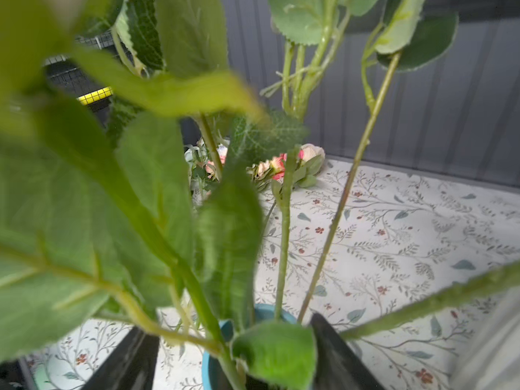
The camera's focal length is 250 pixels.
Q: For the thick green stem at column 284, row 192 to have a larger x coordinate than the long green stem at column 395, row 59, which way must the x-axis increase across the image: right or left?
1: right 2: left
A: 2: left
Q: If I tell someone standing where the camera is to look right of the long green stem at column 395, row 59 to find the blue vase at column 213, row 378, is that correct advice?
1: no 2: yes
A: 1: no
